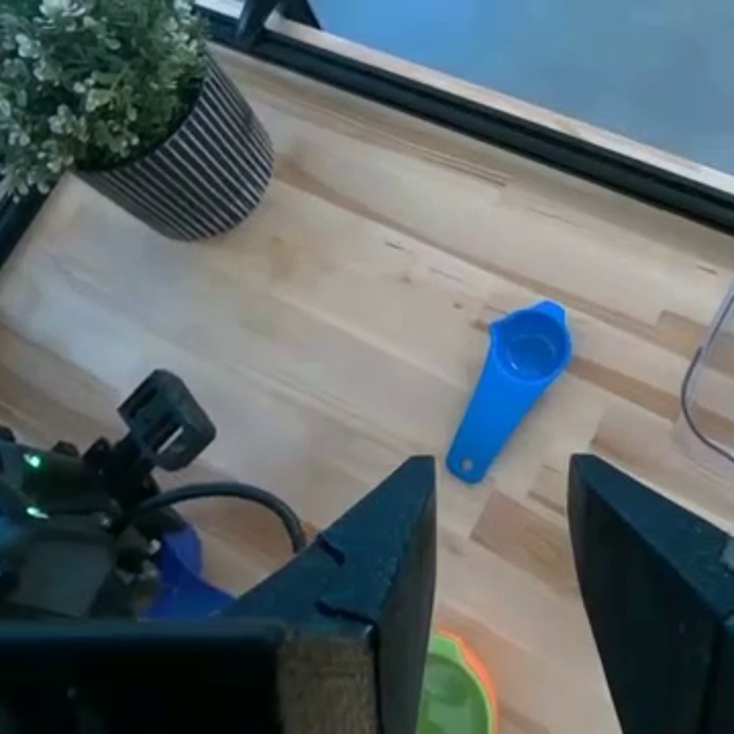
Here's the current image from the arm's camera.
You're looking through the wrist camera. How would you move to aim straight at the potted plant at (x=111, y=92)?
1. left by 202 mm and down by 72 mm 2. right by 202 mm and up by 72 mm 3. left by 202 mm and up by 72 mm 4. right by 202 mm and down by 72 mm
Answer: 3
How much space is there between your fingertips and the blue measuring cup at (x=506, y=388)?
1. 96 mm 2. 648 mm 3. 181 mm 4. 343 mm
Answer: 4
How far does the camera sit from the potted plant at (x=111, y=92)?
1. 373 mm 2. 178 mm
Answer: 1
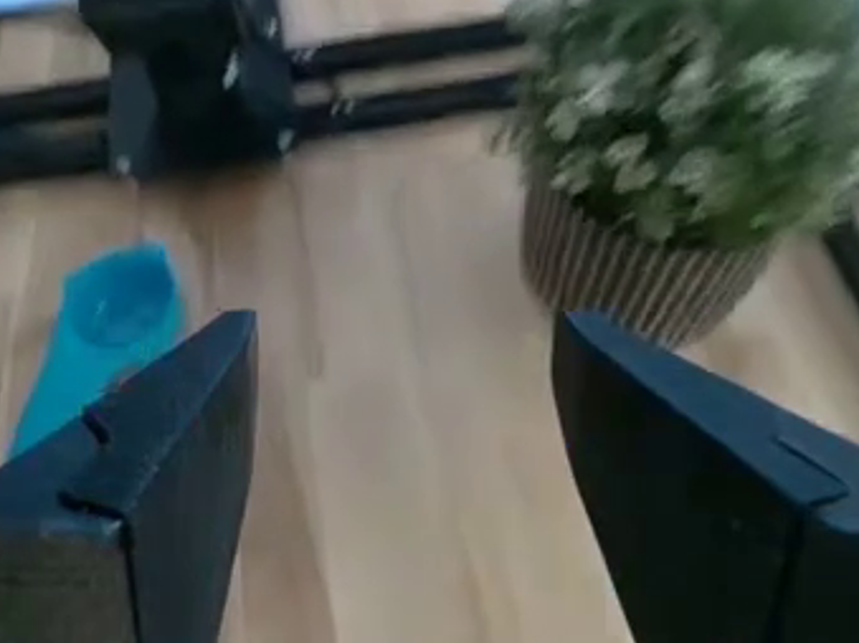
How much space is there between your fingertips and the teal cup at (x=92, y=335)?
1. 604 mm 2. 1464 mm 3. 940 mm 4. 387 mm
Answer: 4
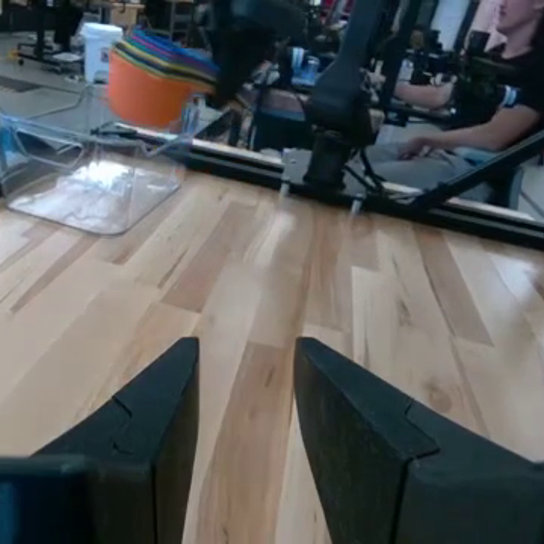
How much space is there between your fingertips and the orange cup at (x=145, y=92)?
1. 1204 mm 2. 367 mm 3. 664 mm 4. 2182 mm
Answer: 2
